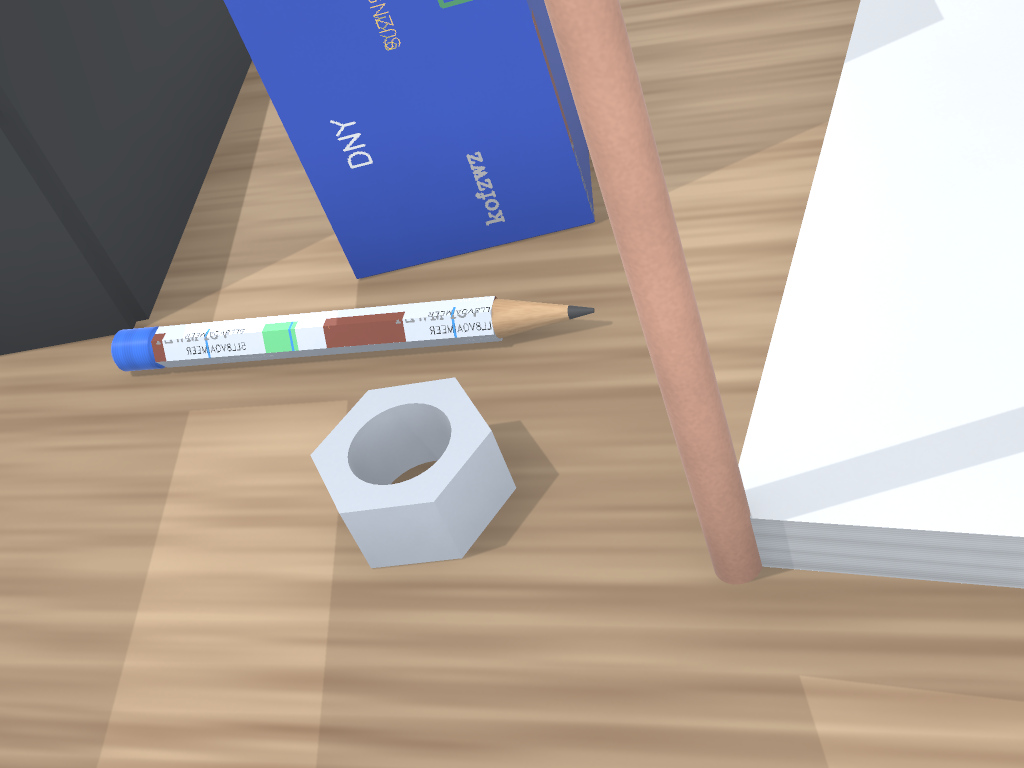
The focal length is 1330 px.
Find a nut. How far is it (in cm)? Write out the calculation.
Position in the image: (428, 500)
Opposite edges: (339, 511), (492, 435)
Span in the image = √((492 − 339)² + (511 − 435)²) = 171 px
Actual span ≈ 3.2 cm
Distance from the camera = focal length × actual span / span in the image = 1330 × 3.2 / 171 = 24.9 cm
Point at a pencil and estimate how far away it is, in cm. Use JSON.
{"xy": [335, 332], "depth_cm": 29.9}
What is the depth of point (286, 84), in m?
0.287
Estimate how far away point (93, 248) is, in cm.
32.2
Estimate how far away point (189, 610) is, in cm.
26.2
